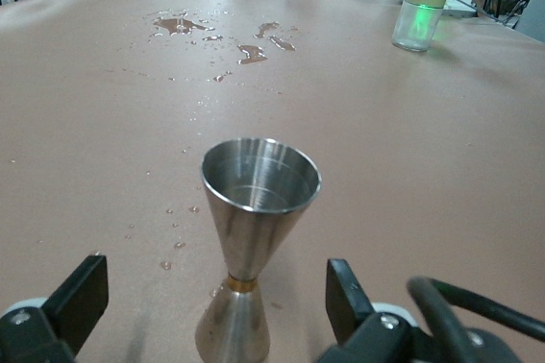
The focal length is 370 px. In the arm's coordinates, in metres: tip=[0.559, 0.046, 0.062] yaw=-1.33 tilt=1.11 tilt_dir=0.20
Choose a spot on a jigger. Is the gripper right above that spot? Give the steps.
Jigger: at (257, 267)
Spot straight below the gripper: (217, 277)
Offset right in the picture ≈ 0.017 m
Offset up in the picture ≈ -0.001 m
Picture right, in the arm's axes = (cos(yaw), sin(yaw)) = (cos(-1.33), sin(-1.33)) = (0.238, -0.971)
Picture up, in the arm's axes = (-sin(yaw), cos(yaw)) = (0.971, 0.238)
Move = offset right × picture right + offset up × picture up = 0.017 × (0.238, -0.971) + (-0.001) × (0.971, 0.238) = (0.003, -0.017) m
Target = tip + move = (0.559, 0.046) + (0.003, -0.017) = (0.562, 0.029) m
Length of the move = √(0.003² + (-0.017)²) = 0.017 m
Lined up (within 0.02 m)? 0.017 < 0.02, so yes
